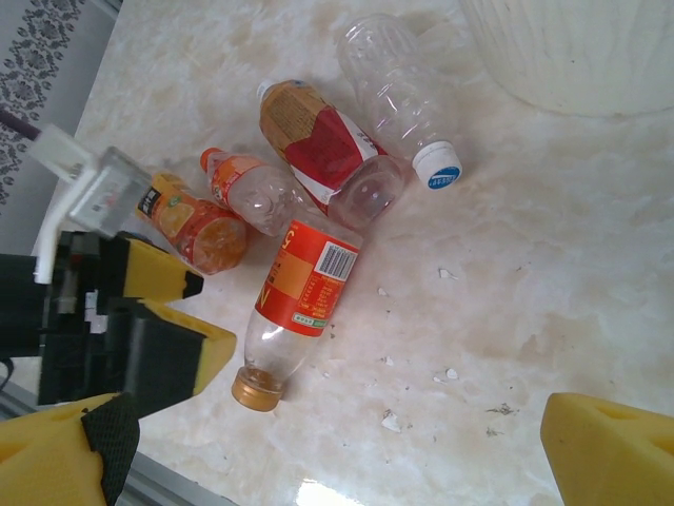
Moving the red-labelled bottle at pixel [321, 148] horizontally to reach the orange-fruit-labelled bottle at pixel [195, 227]: right or left? -> left
To be placed on the orange-fruit-labelled bottle at pixel [195, 227], does the red-labelled bottle at pixel [321, 148] have to go down or up in the frame? -> down
is a 1 inch opening between the fingers too small for the red-labelled bottle at pixel [321, 148]? Write 1 for yes and 0 for no. -> 1
